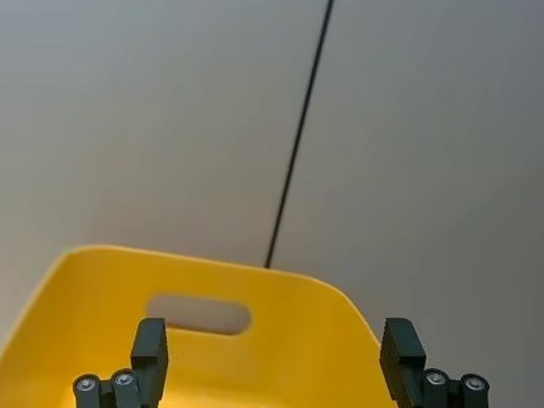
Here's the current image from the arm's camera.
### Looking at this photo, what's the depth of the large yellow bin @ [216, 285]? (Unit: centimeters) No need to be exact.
38

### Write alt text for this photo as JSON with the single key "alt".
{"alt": "A yellow bin with a handle slot on a plain grey surface crossed by a thin dark line, with two dark gripper fingers in front."}

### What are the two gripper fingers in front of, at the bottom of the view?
The left finger is in front of the yellow bin, and the right one is next to the bin's right edge.

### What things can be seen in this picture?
A yellow bin, two dark gripper fingers, and a grey surface with a thin dark line are in view.

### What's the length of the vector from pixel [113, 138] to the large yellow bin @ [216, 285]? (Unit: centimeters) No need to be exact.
13

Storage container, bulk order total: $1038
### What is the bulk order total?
$1038

